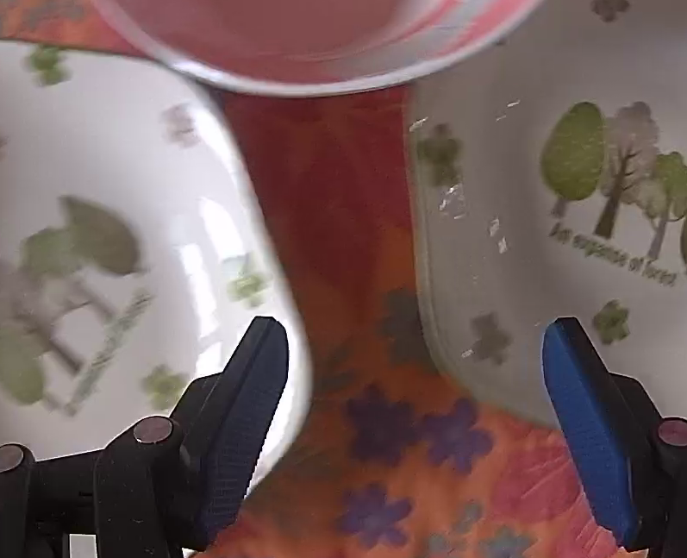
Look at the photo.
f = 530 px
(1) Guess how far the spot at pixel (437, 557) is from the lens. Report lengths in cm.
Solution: Roughly 19.4 centimetres
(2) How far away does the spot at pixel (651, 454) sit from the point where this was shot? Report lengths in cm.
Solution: Roughly 6.7 centimetres
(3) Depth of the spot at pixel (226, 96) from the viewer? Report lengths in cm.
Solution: Roughly 17.9 centimetres
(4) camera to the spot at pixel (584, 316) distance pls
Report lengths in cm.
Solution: Roughly 18.6 centimetres
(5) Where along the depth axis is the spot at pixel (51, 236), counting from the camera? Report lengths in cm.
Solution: Roughly 17.2 centimetres
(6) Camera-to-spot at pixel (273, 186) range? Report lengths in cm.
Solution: Roughly 18.1 centimetres
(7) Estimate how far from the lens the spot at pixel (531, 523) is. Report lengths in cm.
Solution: Roughly 19.6 centimetres
